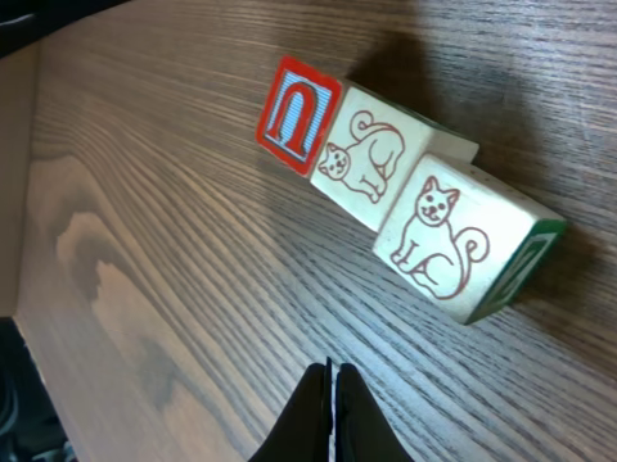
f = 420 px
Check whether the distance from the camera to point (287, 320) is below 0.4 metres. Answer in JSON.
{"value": true}

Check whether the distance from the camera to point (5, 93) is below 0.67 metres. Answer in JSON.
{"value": true}

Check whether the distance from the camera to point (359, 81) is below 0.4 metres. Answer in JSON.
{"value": true}

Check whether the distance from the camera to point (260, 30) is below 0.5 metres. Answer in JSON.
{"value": true}

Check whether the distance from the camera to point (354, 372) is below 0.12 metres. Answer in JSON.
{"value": true}

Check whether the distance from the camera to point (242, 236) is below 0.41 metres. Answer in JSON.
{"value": true}

